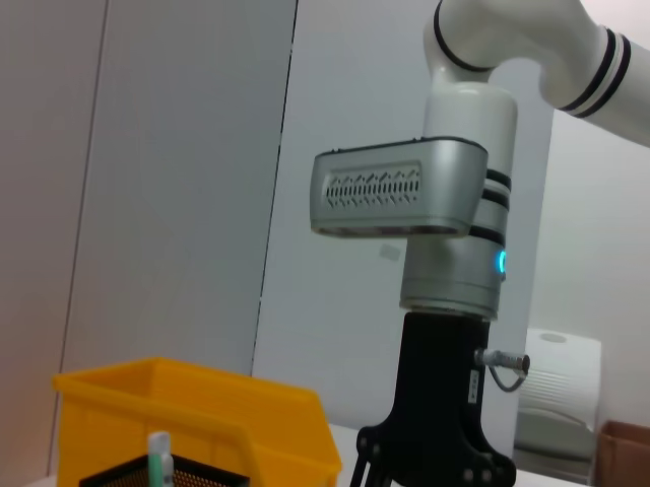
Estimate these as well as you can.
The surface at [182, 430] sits 0.461m from the camera.
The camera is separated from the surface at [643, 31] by 2.297m.
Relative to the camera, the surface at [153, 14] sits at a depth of 0.667m.
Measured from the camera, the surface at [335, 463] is 0.548m away.
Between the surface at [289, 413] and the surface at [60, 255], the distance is 0.258m.
